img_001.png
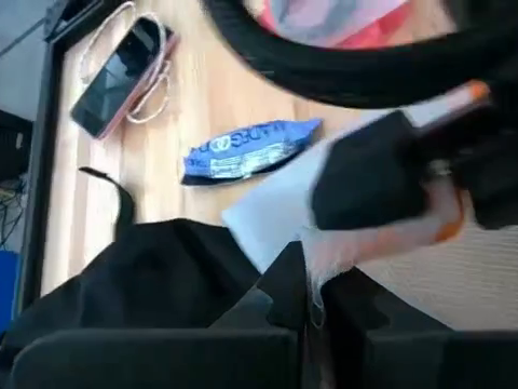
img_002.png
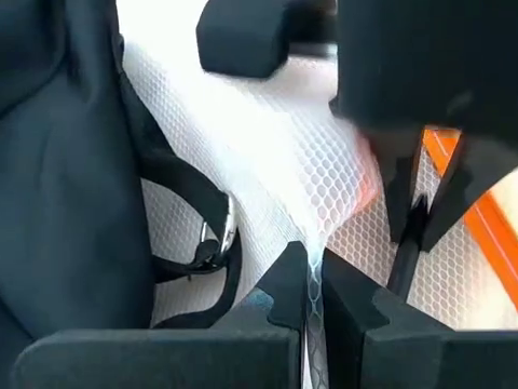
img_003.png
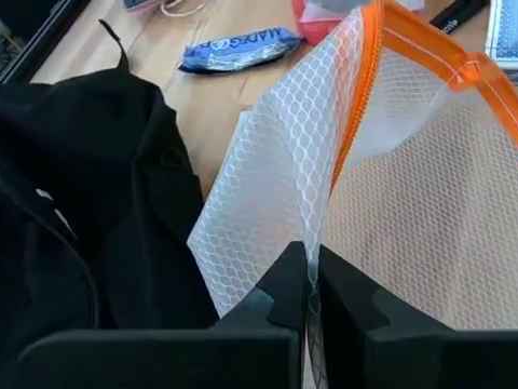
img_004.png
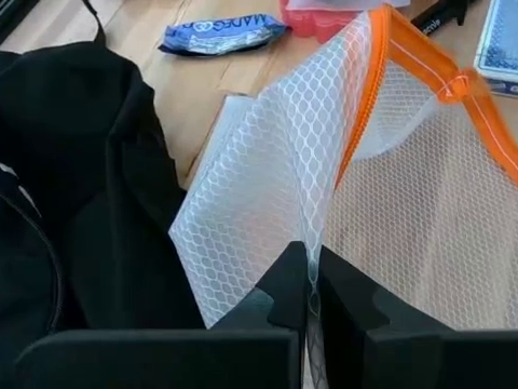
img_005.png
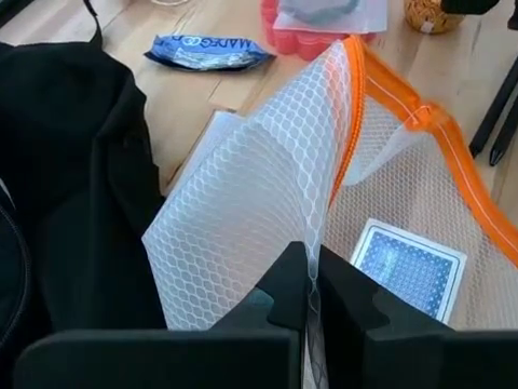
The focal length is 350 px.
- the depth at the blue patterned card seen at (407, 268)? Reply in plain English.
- Somewhere near 23.2 centimeters.
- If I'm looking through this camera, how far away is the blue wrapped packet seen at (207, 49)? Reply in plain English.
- Depth: 36.4 centimeters.
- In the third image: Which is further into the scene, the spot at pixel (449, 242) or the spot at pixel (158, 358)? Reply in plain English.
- The spot at pixel (449, 242), by depth.
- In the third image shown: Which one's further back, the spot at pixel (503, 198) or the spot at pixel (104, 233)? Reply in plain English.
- The spot at pixel (104, 233) is farther.
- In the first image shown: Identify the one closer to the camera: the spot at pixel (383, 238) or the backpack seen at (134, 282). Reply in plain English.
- The closer one is the spot at pixel (383, 238).
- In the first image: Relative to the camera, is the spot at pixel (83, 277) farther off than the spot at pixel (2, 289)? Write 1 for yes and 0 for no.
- 0
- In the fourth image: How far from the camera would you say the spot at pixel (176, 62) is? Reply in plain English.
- About 36.3 centimeters.
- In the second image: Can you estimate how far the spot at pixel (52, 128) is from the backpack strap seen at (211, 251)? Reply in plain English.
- roughly 9.6 centimeters
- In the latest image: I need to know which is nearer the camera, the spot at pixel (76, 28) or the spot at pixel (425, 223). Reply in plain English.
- The spot at pixel (425, 223) is nearer.
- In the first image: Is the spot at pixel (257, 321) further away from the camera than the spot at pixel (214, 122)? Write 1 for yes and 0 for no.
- 0
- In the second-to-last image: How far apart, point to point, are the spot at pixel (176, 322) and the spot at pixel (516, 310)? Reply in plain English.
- ~19.7 centimeters
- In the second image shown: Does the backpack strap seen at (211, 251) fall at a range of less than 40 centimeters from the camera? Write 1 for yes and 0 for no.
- 1
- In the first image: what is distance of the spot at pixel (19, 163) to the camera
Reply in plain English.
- 227.6 centimeters.
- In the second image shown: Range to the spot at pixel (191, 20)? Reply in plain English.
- Roughly 20.8 centimeters from the viewpoint.
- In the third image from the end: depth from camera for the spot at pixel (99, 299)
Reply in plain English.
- 21.9 centimeters, roughly.
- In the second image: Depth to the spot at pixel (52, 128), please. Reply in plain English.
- 17.0 centimeters, roughly.
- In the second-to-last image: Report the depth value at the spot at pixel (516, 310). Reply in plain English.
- About 19.3 centimeters from the camera.
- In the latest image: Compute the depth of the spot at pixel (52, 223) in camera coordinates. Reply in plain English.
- The camera is 24.6 centimeters from the spot at pixel (52, 223).
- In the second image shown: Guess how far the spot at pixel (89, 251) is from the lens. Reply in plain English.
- About 14.2 centimeters.
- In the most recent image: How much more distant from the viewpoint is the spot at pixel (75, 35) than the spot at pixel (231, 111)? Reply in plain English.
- The spot at pixel (75, 35) is 9.4 centimeters farther back.
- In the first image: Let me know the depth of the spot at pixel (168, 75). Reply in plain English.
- Approximately 39.1 centimeters.
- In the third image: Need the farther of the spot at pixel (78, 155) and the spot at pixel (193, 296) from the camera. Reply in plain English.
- That's the spot at pixel (78, 155).
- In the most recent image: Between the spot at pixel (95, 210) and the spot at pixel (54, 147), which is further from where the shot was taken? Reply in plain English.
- The spot at pixel (54, 147) is further.
